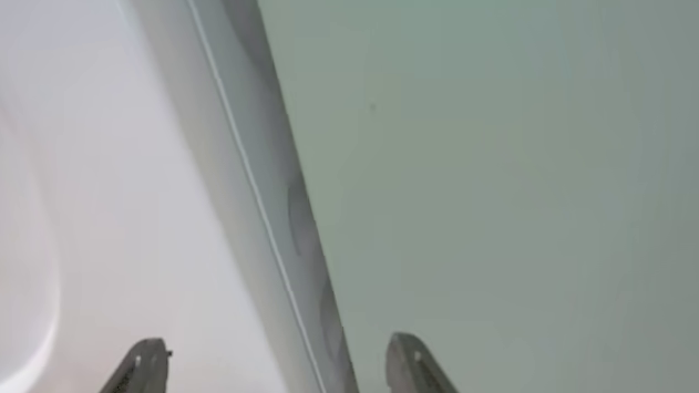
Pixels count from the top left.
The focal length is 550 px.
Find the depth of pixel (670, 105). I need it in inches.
Approximately 8.1 in.
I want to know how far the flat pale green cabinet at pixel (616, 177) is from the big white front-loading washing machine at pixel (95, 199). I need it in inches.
roughly 8.2 in
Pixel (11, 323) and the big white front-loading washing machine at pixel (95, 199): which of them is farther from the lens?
It would be pixel (11, 323).
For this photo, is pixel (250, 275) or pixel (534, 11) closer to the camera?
Pixel (534, 11).
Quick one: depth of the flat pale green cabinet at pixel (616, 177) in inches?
The depth is 8.7 in.
